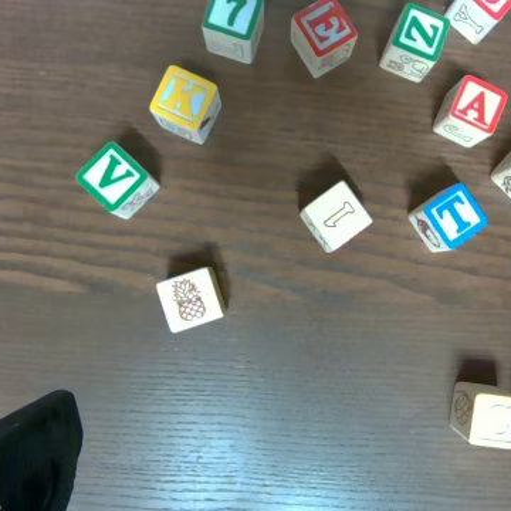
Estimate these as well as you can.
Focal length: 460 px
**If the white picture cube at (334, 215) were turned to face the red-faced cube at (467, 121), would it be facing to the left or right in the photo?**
right

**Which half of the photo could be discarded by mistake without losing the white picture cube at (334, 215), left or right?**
left

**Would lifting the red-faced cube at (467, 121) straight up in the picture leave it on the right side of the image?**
yes

